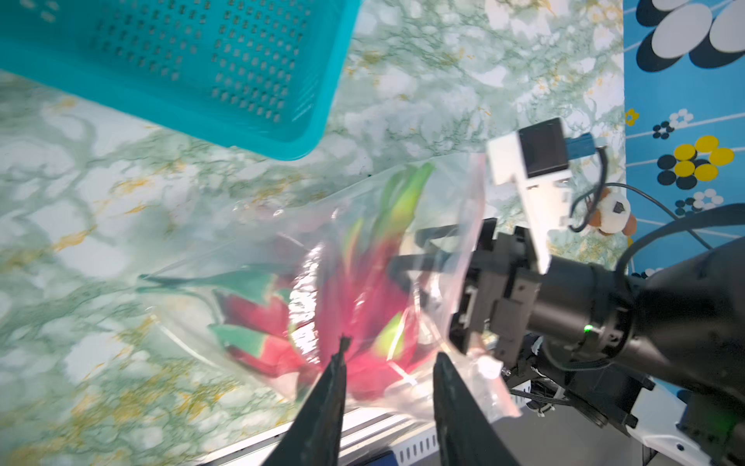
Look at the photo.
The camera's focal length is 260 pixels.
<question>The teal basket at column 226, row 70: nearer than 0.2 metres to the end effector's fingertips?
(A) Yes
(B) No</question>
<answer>(B) No</answer>
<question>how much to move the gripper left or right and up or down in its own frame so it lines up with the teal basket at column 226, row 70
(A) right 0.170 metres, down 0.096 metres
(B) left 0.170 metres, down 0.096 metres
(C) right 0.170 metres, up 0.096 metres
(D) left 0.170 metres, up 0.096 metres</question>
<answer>(D) left 0.170 metres, up 0.096 metres</answer>
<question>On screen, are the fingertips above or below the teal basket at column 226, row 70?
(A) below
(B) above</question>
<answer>(A) below</answer>
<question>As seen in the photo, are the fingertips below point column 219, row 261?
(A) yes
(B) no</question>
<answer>(A) yes</answer>
